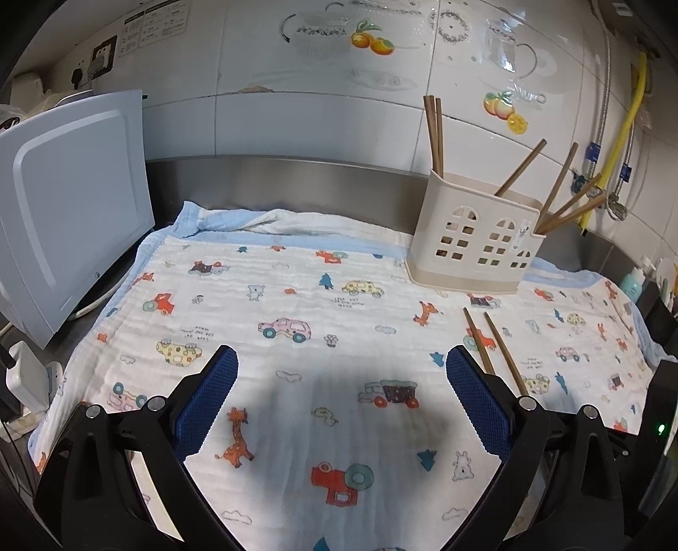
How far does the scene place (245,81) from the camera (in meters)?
0.30

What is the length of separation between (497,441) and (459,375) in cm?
4.0

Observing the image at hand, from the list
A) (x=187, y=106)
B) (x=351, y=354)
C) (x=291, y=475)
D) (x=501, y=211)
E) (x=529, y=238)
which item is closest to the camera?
(x=291, y=475)

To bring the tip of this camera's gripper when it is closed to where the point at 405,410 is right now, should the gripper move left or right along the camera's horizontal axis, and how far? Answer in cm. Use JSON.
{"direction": "right", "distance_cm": 5.3}

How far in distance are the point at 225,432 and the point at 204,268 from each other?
0.21m

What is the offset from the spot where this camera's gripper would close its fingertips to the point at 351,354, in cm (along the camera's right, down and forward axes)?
(0.9, 4.1, 10.6)

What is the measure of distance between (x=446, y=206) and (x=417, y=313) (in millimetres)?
127

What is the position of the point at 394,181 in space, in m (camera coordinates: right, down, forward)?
(0.081, -0.142, 0.378)

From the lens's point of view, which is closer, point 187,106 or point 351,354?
point 351,354

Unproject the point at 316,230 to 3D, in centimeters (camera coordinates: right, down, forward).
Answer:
(-3.8, -6.5, 39.1)

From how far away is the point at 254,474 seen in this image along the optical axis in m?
0.13

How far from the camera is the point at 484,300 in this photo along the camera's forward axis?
325mm

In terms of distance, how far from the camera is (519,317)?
0.30m

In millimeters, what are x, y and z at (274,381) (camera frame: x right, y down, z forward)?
(-57, 91, 202)

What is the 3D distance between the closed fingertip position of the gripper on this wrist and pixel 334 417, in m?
0.09

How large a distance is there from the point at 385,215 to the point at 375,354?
24.4 cm

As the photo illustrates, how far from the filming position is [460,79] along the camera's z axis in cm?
29.4

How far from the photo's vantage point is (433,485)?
0.14m

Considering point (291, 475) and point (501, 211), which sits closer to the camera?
point (291, 475)

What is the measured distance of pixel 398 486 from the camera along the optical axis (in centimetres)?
13.9

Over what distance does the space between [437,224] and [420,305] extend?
9.9 cm

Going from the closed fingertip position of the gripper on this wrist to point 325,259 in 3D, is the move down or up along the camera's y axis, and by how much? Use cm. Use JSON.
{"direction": "up", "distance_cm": 5.5}

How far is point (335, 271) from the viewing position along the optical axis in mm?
338

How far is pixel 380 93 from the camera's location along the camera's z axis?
321 mm

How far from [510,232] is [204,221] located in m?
0.45

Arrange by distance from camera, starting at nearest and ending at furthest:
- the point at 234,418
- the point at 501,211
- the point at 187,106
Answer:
the point at 234,418, the point at 501,211, the point at 187,106

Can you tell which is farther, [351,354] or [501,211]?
[501,211]
